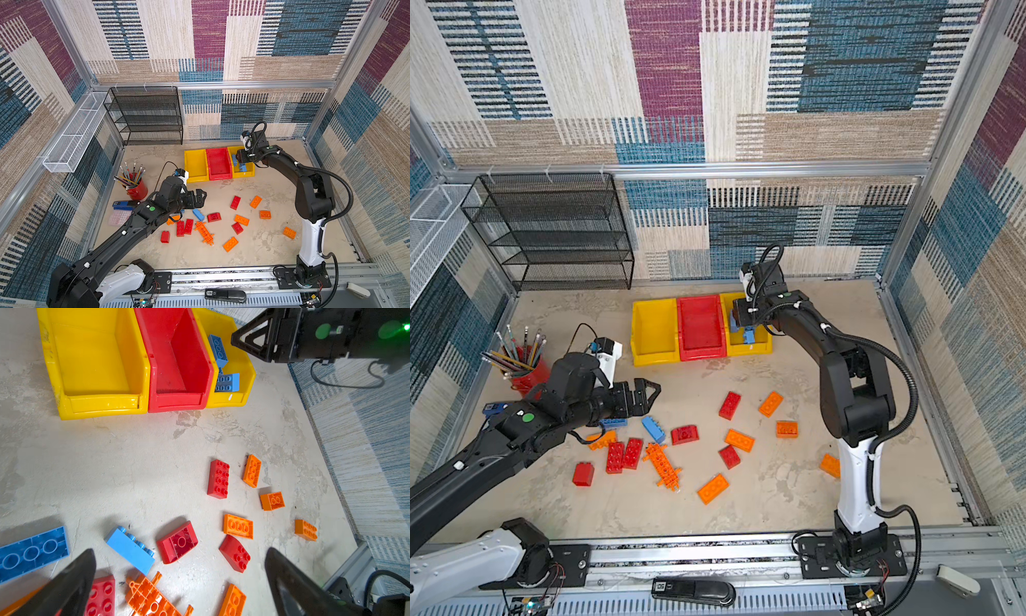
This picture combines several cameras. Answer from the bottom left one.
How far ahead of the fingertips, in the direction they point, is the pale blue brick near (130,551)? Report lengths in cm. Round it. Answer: around 8 centimeters
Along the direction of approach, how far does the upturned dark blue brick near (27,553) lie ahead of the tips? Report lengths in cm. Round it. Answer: around 6 centimeters
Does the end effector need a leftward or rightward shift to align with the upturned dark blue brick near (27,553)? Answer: left
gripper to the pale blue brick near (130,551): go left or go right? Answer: left
